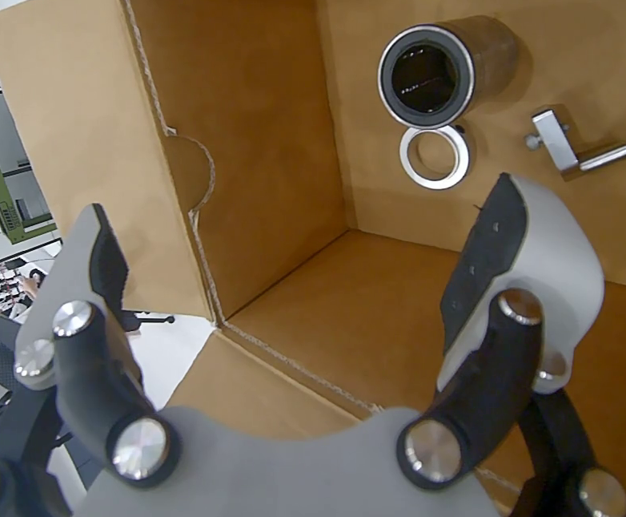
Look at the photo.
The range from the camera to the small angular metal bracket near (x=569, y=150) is 0.192 m.
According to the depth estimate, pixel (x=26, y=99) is 0.224 m from the camera.
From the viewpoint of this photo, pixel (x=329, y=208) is 0.332 m away.
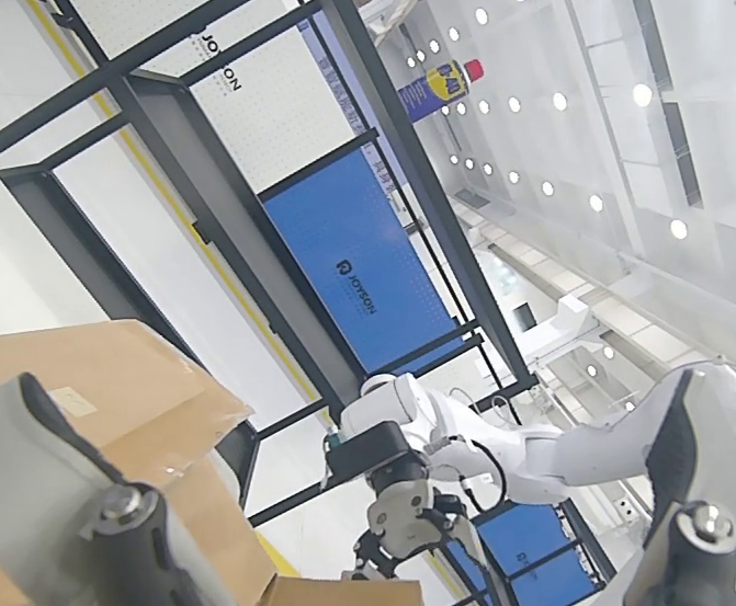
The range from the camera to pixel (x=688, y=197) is 4.952 m.
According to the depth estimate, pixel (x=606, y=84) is 5.094 m from the camera.
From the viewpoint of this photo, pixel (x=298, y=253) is 3.264 m away.
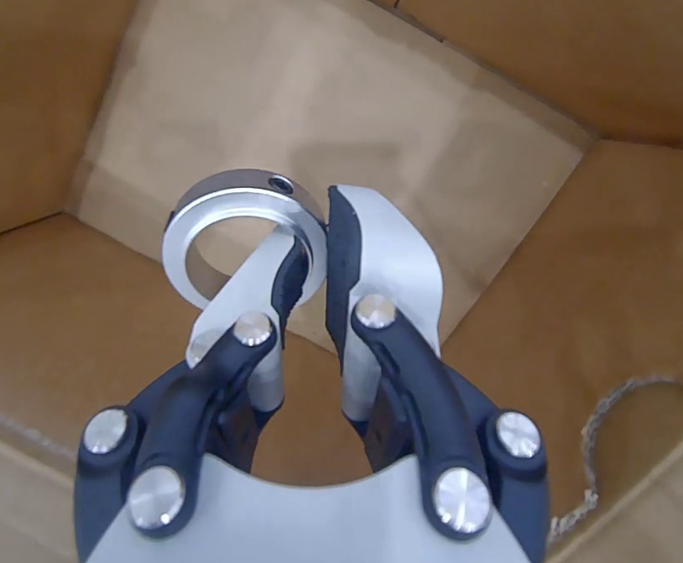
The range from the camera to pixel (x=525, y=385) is 0.209 m.
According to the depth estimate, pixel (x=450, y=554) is 0.059 m from the camera.
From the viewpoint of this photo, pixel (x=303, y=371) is 0.273 m away.
